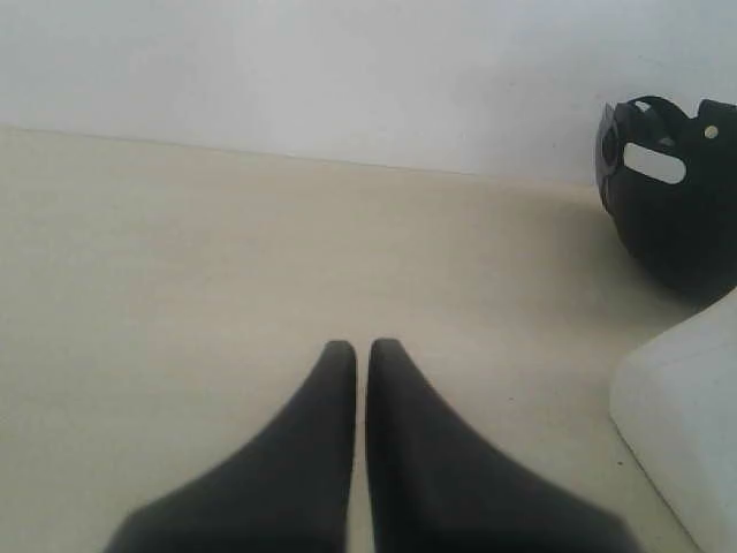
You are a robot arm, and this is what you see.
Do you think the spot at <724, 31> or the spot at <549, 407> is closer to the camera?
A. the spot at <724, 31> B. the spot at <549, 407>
B
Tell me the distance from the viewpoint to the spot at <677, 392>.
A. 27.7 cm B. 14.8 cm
A
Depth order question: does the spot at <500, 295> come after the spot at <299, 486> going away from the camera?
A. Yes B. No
A
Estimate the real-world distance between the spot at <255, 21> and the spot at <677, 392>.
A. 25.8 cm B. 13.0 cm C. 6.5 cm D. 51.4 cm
D
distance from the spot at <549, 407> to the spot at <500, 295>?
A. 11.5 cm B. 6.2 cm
A
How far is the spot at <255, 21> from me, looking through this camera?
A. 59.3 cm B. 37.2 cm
A
